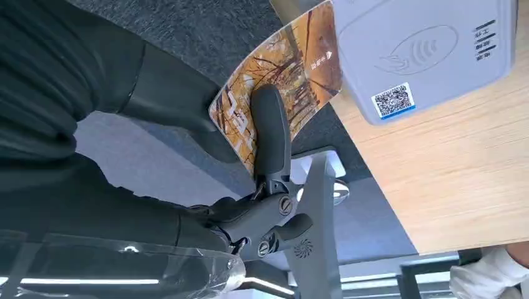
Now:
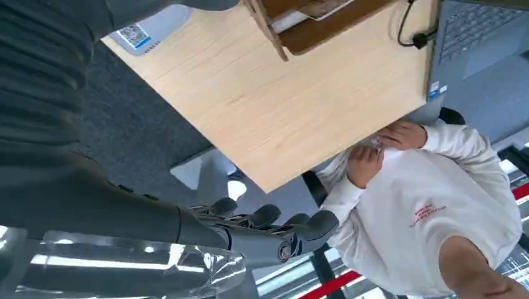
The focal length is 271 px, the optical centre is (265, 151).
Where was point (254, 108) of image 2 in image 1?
[474, 181]
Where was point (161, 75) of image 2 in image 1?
[377, 136]
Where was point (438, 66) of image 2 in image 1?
out of view
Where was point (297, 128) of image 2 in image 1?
[517, 207]
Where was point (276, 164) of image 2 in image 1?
[452, 235]
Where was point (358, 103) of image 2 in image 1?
out of view
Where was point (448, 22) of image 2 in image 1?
out of view
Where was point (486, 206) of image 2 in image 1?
out of view
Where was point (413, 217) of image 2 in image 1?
out of view
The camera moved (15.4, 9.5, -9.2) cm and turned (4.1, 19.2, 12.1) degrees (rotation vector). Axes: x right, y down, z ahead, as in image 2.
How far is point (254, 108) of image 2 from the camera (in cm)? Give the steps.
In image 1: (474, 181)
Lens distortion: small
With the camera's turn undone = (474, 181) rotated by (-4.1, -19.2, -12.1) degrees = (360, 165)
Shift in x = 360 - 254 = 106 px
Pixels from centre = 360 - 265 = 95 px
Depth = (focal length × move right - pixels from centre × move ahead) / shift = (271 × 15.4 - 95 × (-9.2)) / 106 = (4173.4 - (-874)) / 106 = 5047.4 / 106 = 47.6 cm
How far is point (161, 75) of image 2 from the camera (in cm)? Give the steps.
In image 1: (377, 136)
Lens distortion: small
With the camera's turn undone = (377, 136) rotated by (-4.1, -19.2, -12.1) degrees = (278, 144)
Shift in x = 278 - 161 = 117 px
Pixels from centre = 278 - 265 = 13 px
Depth = (focal length × move right - pixels from centre × move ahead) / shift = (271 × 15.4 - 13 × (-9.2)) / 117 = (4173.4 - (-119.6)) / 117 = 4293 / 117 = 36.7 cm
